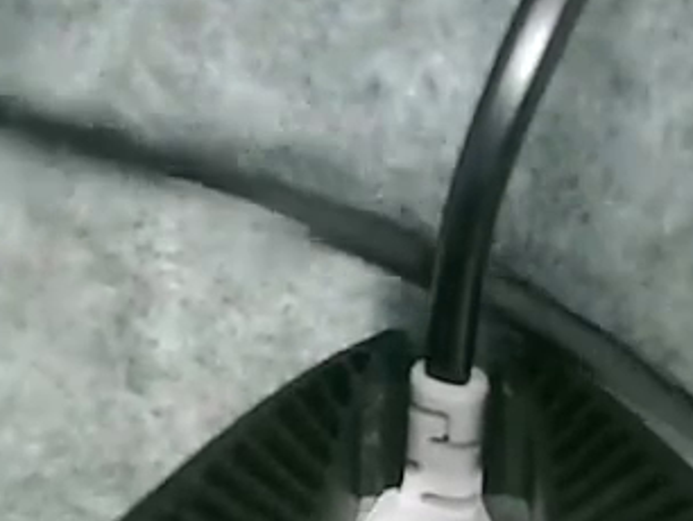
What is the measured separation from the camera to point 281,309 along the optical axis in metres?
0.120

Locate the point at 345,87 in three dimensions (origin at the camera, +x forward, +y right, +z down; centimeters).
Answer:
(10.9, 0.0, -1.8)

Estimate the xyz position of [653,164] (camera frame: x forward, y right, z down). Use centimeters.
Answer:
(10.7, 3.3, -1.0)

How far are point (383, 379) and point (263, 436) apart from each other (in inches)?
0.56

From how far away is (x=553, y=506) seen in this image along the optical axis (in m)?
0.095

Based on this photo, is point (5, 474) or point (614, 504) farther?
point (5, 474)

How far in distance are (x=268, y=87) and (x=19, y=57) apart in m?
0.026

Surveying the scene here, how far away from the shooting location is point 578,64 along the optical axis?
10.5 cm

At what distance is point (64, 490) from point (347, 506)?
0.044 metres

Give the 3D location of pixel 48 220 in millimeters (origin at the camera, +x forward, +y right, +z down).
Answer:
(120, -32, -5)

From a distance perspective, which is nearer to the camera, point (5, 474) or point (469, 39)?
point (469, 39)

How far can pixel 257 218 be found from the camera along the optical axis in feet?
0.382

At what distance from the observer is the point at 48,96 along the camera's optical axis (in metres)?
0.115

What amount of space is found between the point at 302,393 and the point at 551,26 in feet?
0.153

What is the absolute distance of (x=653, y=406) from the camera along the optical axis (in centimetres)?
11.7

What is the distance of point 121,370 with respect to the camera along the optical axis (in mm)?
126

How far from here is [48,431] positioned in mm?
131

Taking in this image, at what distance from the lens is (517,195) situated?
0.111 m

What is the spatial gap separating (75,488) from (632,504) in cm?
7.1

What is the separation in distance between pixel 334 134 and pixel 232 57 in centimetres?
1.3

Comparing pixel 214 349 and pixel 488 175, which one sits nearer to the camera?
pixel 488 175
